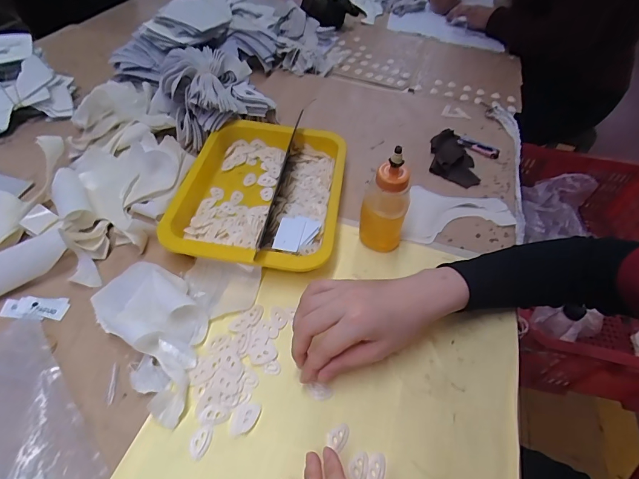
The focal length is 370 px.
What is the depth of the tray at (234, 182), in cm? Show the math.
Endpoints: (160, 220), (334, 244)
Real size ≈ 23.2 cm
Apparent size = sqrt((334 - 160)^2 + (244 - 220)^2) = 176 px
Depth = focal length * real size / apparent size = 370 * 23.2 / 176 = 48.8 cm
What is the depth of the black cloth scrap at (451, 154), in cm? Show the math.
Endpoints: (435, 135), (469, 188)
Real size ≈ 9.8 cm
Apparent size = sqrt((469 - 435)^2 + (188 - 135)^2) = 63 px
Depth = focal length * real size / apparent size = 370 * 9.8 / 63 = 57.6 cm
